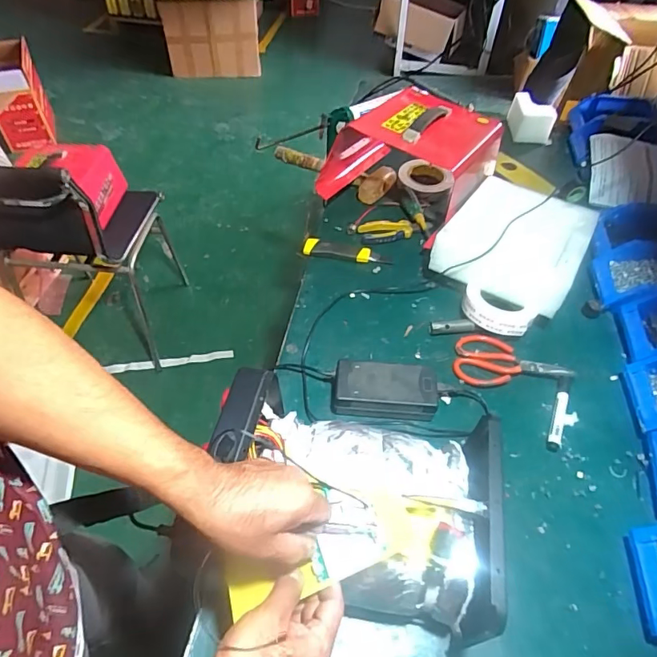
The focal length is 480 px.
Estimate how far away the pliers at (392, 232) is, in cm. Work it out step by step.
Edges: (357, 233), (419, 227)
Real size parallel to the image plane ≈ 12.6 cm
Size in pixels = √((419 - 357)² + (233 - 227)²) = 62 px
Depth = focal length × real size / size in pixels = 480 × 12.6 / 62 = 97.5 cm
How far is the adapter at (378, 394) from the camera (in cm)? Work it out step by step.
Edges: (331, 386), (438, 394)
Real size parallel to the image plane ≈ 15.9 cm
Size in pixels = √((438 - 331)² + (394 - 386)²) = 107 px
Depth = focal length × real size / size in pixels = 480 × 15.9 / 107 = 71.3 cm
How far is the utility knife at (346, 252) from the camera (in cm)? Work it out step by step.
Edges: (301, 250), (390, 263)
Real size parallel to the image plane ≈ 17.4 cm
Size in pixels = √((390 - 301)² + (263 - 250)²) = 90 px
Depth = focal length × real size / size in pixels = 480 × 17.4 / 90 = 92.8 cm
